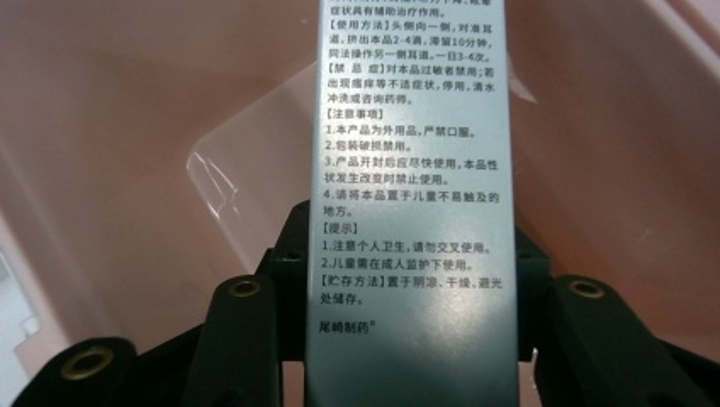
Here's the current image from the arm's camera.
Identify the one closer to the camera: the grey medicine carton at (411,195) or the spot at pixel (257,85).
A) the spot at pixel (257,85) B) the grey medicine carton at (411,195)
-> B
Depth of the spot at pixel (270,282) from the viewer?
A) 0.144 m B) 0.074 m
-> B
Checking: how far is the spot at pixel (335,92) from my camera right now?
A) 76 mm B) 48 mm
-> A
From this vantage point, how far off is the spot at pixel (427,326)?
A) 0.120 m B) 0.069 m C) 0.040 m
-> B
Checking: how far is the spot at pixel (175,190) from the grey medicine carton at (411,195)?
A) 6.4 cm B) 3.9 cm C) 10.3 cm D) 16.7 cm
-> D
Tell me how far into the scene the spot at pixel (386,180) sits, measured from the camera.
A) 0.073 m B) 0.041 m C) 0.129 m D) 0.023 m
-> A
